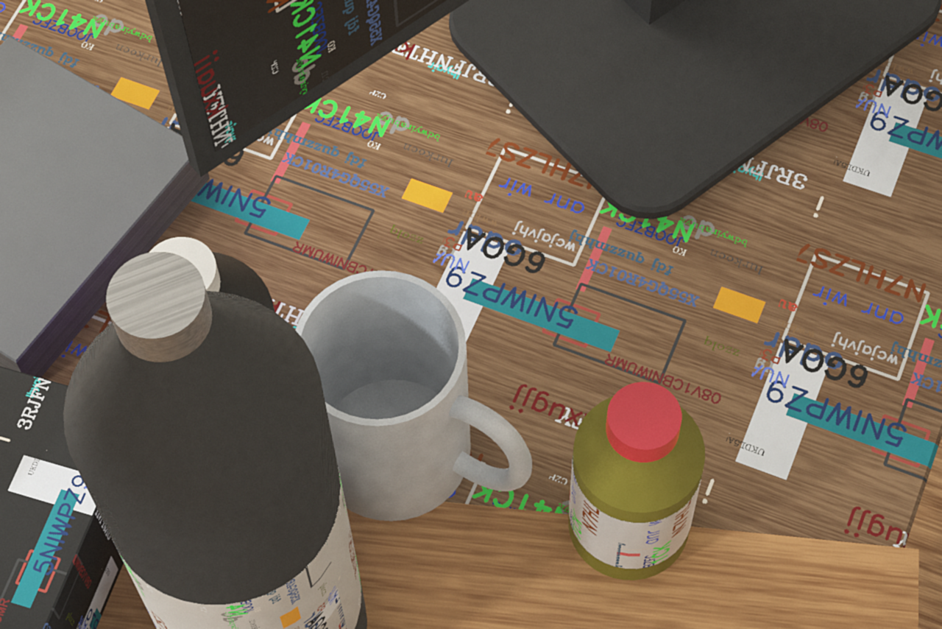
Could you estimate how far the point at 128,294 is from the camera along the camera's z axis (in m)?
0.586

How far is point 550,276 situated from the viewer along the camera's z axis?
37.09 inches

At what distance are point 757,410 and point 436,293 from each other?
18.1cm

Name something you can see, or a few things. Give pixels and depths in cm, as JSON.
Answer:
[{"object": "mug", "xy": [394, 372], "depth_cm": 90.5}, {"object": "box", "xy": [73, 200], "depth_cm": 93.1}]

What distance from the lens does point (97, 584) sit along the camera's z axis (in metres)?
0.846

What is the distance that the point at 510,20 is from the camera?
1002mm

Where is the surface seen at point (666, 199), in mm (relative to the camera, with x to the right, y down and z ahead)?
(96, -57, 950)

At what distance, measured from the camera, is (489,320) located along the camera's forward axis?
0.931 metres

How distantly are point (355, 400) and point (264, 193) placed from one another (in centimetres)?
12.7

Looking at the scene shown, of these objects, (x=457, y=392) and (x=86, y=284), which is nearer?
(x=457, y=392)

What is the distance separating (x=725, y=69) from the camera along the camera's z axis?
3.232 feet

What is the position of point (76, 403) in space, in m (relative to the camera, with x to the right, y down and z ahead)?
(-0.131, 0.029, 0.641)

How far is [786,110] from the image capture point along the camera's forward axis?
0.973m

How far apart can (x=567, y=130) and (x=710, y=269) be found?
0.335 ft

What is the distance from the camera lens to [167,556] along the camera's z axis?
66.3 cm

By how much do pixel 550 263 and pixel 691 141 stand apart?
3.77 inches

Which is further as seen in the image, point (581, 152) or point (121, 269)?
point (581, 152)

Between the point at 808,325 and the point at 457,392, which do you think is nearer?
the point at 457,392
